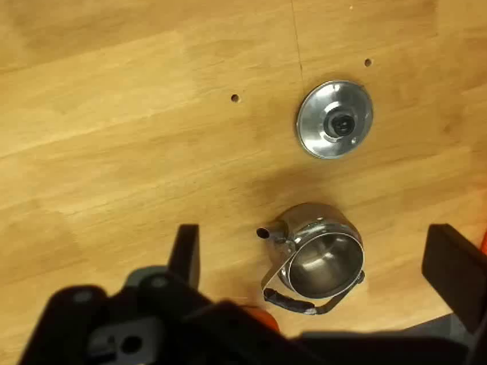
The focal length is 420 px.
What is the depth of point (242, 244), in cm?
55.5
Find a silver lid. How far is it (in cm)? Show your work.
Position in the image: (336, 109)
Opposite edges: (334, 80), (334, 158)
Apparent size = 158 - 80 = 78 px
True size ~ 9.4 cm
Depth = focal length * true size / apparent size = 420 * 9.4 / 78 = 50.6 cm
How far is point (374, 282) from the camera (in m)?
0.635
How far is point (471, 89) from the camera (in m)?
0.527
